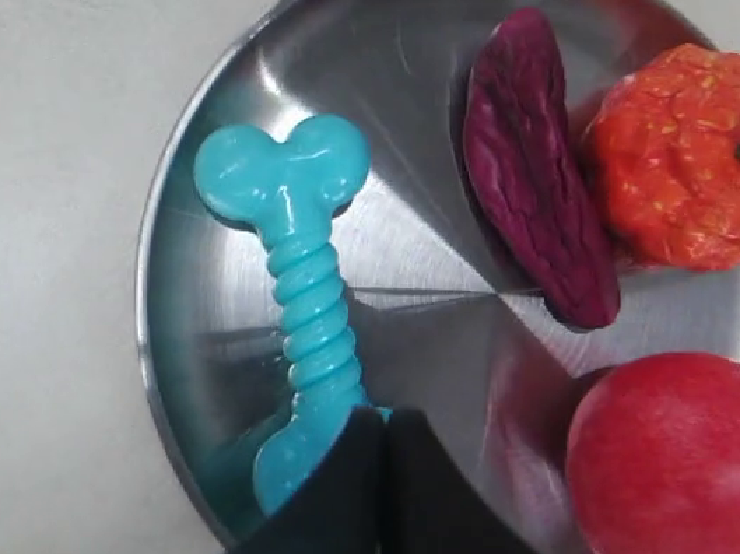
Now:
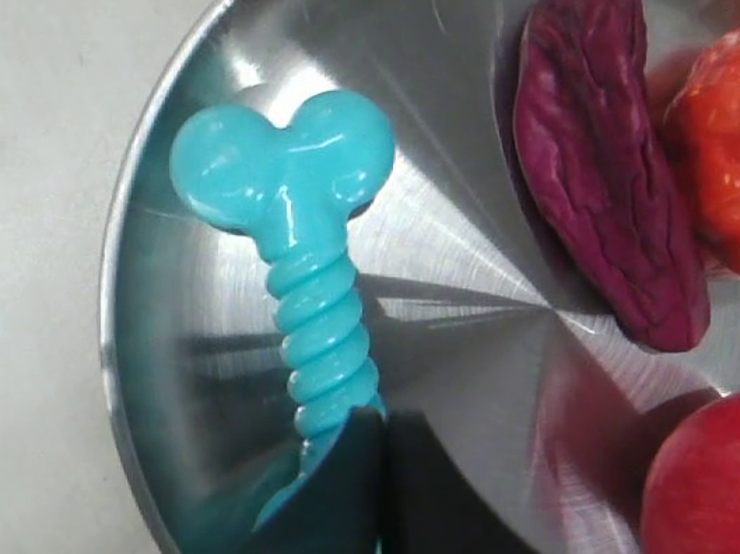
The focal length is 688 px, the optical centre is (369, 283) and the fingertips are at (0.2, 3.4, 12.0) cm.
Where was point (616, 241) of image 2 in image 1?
[542, 237]
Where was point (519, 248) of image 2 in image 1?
[469, 244]
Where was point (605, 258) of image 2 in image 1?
[535, 251]
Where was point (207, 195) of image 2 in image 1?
[222, 193]
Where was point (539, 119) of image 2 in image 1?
[483, 140]
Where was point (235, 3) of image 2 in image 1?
[248, 45]
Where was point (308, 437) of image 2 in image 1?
[298, 388]
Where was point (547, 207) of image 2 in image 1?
[491, 211]
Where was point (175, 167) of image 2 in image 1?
[198, 171]
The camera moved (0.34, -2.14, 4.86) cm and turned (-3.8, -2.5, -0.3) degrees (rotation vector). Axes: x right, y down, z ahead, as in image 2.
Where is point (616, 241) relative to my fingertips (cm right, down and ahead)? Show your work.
Match in image 1: (542, 237)
Lens distortion: small
Corrected for the turn = (542, 237) rotated by (3.8, 2.5, 0.3) degrees = (576, 191)
Parallax in y = 191 − 241 = -50 px
Pixels from centre = 191 − 283 = -92 px
Depth = (focal length × move down − pixels from centre × move ahead) / parallax = (688 × (-2.14) − (-92) × 4.86) / (-50) = (-1472.32 − (-447.12)) / (-50) = -1025.2 / (-50) = 20.5 cm
Right of the camera = (x − centre x) × depth / focal length = (616 − 369) × 20.5 / 688 = 7.4 cm
Down from the camera = (y − centre y) × depth / focal length = (241 − 283) × 20.5 / 688 = -1.3 cm
From the fingertips = (right, down, depth) − fingertips = (7.4, -1.3, 20.5) − (0.2, 3.4, 12.0) = (7.2, -4.7, 8.5) cm
Is that point where the fingertips would close? no
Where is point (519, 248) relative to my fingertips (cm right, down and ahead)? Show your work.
Match in image 1: (469, 244)
Lens distortion: small
Corrected for the turn = (469, 244) rotated by (3.8, 2.5, 0.3) degrees = (501, 198)
Parallax in y = 198 − 248 = -50 px
Pixels from centre = 198 − 283 = -85 px
Depth = (focal length × move down − pixels from centre × move ahead) / parallax = (688 × (-2.14) − (-85) × 4.86) / (-50) = (-1472.32 − (-413.1)) / (-50) = -1059.22 / (-50) = 21.2 cm
Right of the camera = (x − centre x) × depth / focal length = (519 − 369) × 21.2 / 688 = 4.6 cm
Down from the camera = (y − centre y) × depth / focal length = (248 − 283) × 21.2 / 688 = -1.1 cm
From the fingertips = (right, down, depth) − fingertips = (4.6, -1.1, 21.2) − (0.2, 3.4, 12.0) = (4.4, -4.5, 9.2) cm
Is that point where the fingertips would close? no
